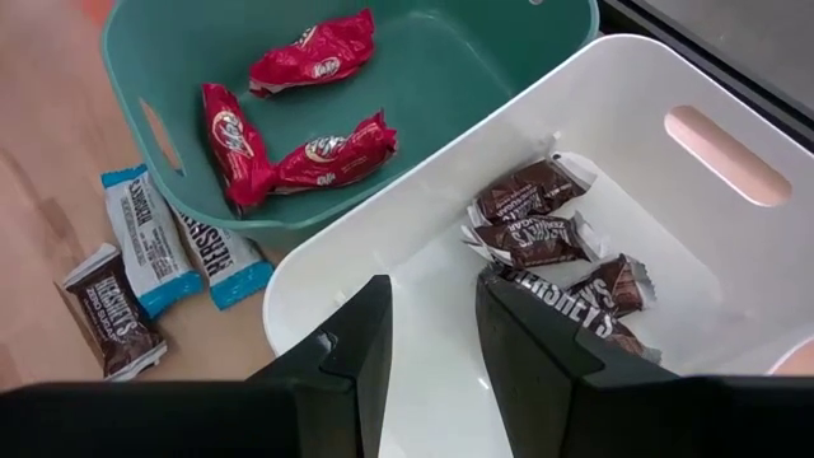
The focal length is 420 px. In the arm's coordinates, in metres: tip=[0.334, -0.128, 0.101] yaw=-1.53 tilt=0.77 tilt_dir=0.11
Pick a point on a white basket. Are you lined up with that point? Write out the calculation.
White basket: at (712, 191)
Spot straight below the gripper: (441, 349)
Error right in the picture ~ 0.125 m
Error up in the picture ~ 0.063 m
Picture right, in the arm's axes = (cos(yaw), sin(yaw)) = (cos(-1.53), sin(-1.53)) = (0.041, -0.999)
Picture up, in the arm's axes = (-sin(yaw), cos(yaw)) = (0.999, 0.041)
Move = error right * picture right + error up * picture up = 0.125 * (0.041, -0.999) + 0.063 * (0.999, 0.041) = (0.068, -0.122) m
Goal = tip + move = (0.334, -0.128) + (0.068, -0.122) = (0.402, -0.250) m
Distance to move = sqrt(0.068**2 + (-0.122)**2) = 0.140 m
Lined up (within 0.02 m)? 0.140 >= 0.02, so no
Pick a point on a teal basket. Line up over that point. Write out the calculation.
Teal basket: at (151, 140)
Spot straight below the gripper: (441, 349)
Error right in the picture ~ -0.116 m
Error up in the picture ~ 0.073 m
Picture right, in the arm's axes = (cos(yaw), sin(yaw)) = (cos(-1.53), sin(-1.53)) = (0.041, -0.999)
Picture up, in the arm's axes = (-sin(yaw), cos(yaw)) = (0.999, 0.041)
Move = error right * picture right + error up * picture up = -0.116 * (0.041, -0.999) + 0.073 * (0.999, 0.041) = (0.068, 0.119) m
Goal = tip + move = (0.334, -0.128) + (0.068, 0.119) = (0.402, -0.009) m
Distance to move = sqrt(0.068**2 + 0.119**2) = 0.137 m
Already lined up (within 0.02 m)? 0.137 >= 0.02, so no
